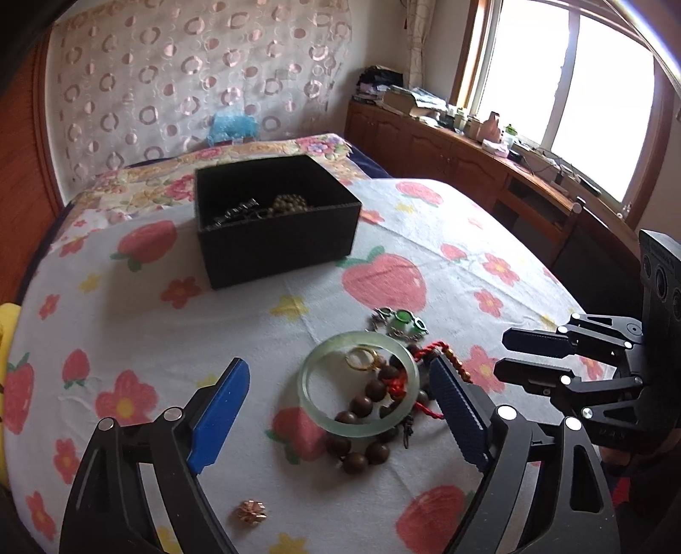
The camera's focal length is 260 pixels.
How far away does the spot at pixel (510, 114) sit from the point where this was shot? Reply in plain English. Answer: The spot at pixel (510, 114) appears at a camera distance of 4.1 ft.
What's the camera depth reading for the spot at pixel (183, 142)? Reply in plain English. Answer: The range from the camera to the spot at pixel (183, 142) is 4.8 ft.
Estimate how far from the lens the spot at pixel (324, 380) is. Reply in plain English. Answer: From where the picture was taken, the spot at pixel (324, 380) is about 0.5 ft away.
Distance between the spot at pixel (454, 376) and the spot at pixel (510, 114) please
Reply in plain English. Answer: The distance of the spot at pixel (454, 376) from the spot at pixel (510, 114) is about 6.8 ft.
Any idea how far the spot at pixel (452, 135) is from the spot at pixel (183, 142)? Reply in plain English. Answer: The 3D distance between the spot at pixel (452, 135) and the spot at pixel (183, 142) comes to 6.0 ft.
